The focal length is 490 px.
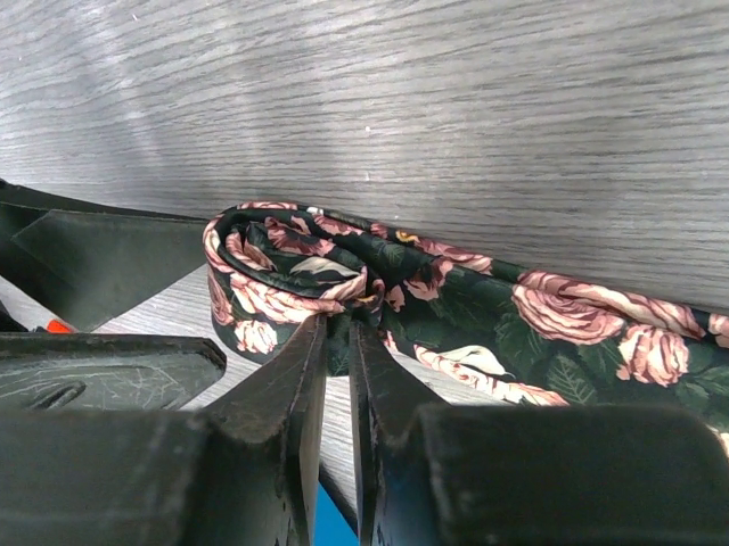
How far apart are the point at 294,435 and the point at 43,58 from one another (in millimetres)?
216

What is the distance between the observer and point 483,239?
0.431 ft

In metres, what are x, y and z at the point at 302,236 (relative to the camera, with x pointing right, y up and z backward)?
(-0.020, 0.012, -0.154)

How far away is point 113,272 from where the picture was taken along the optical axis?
0.602ft

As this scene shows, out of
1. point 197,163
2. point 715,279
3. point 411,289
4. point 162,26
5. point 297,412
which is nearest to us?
point 297,412

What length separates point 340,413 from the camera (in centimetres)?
20.4

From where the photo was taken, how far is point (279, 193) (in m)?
0.165

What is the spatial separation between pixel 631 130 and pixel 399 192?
0.192ft

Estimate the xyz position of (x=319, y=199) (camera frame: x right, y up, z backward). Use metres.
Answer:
(-0.015, 0.023, -0.157)

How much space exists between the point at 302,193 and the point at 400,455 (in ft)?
0.411

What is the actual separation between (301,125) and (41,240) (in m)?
0.105

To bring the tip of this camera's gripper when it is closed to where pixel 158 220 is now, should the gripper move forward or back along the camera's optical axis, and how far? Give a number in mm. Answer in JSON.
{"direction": "forward", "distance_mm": 26}

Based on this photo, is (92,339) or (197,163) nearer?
(92,339)

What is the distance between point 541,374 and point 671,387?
28 millimetres

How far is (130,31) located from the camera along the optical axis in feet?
0.554

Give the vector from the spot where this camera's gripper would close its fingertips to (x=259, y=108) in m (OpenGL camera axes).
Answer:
(-0.024, 0.069, -0.004)

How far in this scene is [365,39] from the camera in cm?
12.4

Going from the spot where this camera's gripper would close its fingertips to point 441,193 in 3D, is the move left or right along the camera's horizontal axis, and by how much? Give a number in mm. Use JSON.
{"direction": "right", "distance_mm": 29}

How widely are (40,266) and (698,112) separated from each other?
7.98 inches

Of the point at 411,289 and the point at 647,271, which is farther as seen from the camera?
the point at 411,289

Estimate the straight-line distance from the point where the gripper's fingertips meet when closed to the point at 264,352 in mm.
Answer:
23

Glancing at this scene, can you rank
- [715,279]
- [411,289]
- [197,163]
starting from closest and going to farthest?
[715,279] < [411,289] < [197,163]

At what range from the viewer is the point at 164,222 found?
0.176 m

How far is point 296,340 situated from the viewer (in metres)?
0.123

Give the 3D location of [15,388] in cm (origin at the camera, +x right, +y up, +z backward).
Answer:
(-8.9, -2.9, -12.1)

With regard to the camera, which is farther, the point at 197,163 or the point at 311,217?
the point at 197,163

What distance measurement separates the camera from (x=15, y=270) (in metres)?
0.176
